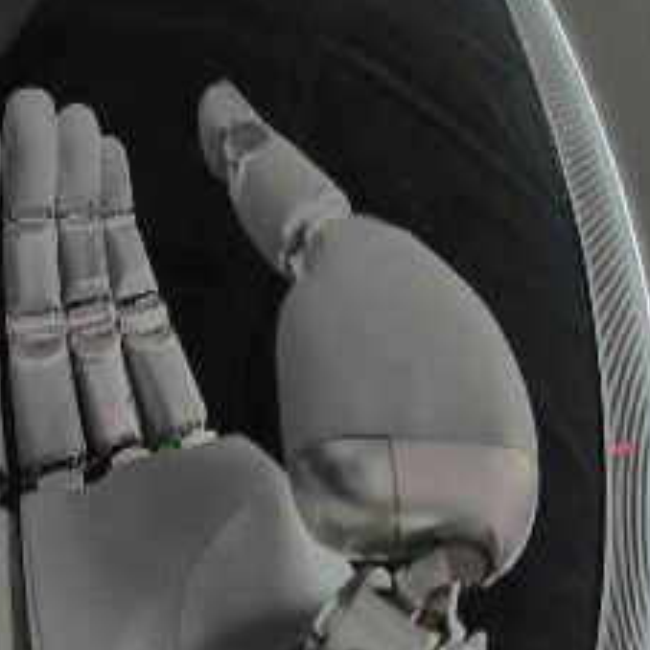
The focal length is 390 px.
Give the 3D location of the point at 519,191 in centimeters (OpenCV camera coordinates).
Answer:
(68.6, -33.0, 125.7)

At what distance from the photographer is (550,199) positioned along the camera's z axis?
1408 mm

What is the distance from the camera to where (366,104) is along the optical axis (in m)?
0.912

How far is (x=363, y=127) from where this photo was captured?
2.897ft

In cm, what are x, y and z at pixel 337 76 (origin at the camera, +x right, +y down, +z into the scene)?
(5.0, -48.4, 87.9)

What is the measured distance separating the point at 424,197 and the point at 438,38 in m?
0.644

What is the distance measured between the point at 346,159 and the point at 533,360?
0.723 m

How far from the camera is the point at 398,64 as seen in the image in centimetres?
103.7

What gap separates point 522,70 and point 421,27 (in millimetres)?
776

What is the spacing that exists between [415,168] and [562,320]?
71.1 cm

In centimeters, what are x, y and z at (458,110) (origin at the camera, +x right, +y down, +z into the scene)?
(45.6, -52.3, 115.8)

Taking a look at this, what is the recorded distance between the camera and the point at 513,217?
46.82 inches

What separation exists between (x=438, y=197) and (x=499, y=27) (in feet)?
4.106

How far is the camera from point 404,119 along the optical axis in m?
0.980

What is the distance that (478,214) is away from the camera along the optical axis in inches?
42.07

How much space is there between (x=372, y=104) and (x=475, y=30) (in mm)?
939

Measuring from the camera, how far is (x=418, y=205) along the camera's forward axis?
3.037 feet

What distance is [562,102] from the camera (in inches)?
66.31

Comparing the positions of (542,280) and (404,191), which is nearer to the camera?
(404,191)
